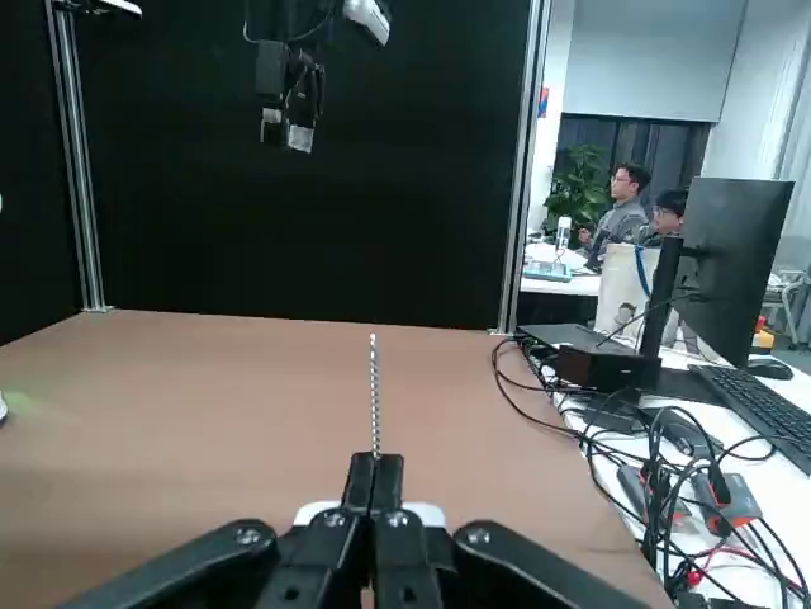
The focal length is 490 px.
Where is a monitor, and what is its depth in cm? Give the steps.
Location: (733, 216)
Endpoints: (702, 337), (743, 180)
Size in the image = √((743 − 702)² + (337 − 180)²) = 162 px
Physical size ≈ 30.1 cm
Distance from the camera = focal length × physical size / size in the image = 490 × 30.1 / 162 = 91.0 cm
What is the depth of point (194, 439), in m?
0.764
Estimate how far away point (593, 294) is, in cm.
195.4
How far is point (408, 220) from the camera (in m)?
1.293
